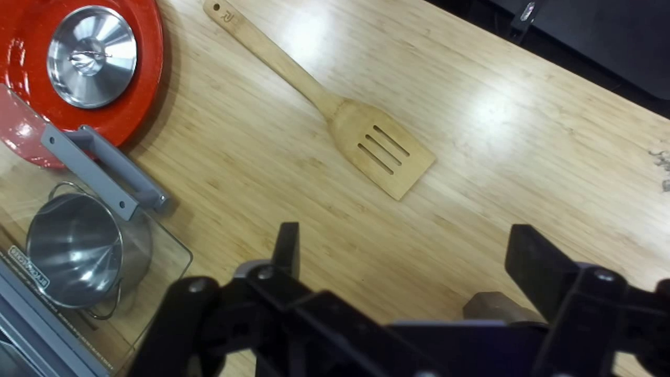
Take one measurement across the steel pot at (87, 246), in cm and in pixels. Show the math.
True size: about 13.0 cm
Edge pixels: (28, 229), (143, 276)
Apparent size = sqrt((143 - 28)^2 + (276 - 229)^2) = 124 px
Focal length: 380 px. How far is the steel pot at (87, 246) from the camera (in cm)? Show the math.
Distance from the camera = focal length * true size / apparent size = 380 * 13.0 / 124 = 39.8 cm
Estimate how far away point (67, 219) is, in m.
0.43
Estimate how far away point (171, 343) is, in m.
0.09
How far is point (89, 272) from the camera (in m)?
0.42
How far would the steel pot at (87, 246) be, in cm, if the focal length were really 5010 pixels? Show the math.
Distance from the camera = focal length * true size / apparent size = 5010 * 13.0 / 124 = 525.2 cm
